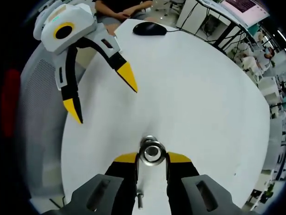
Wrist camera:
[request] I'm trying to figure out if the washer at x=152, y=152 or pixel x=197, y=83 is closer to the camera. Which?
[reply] the washer at x=152, y=152
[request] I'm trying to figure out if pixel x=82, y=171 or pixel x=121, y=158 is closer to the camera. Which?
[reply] pixel x=121, y=158
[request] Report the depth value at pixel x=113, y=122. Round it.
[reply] approximately 20 centimeters
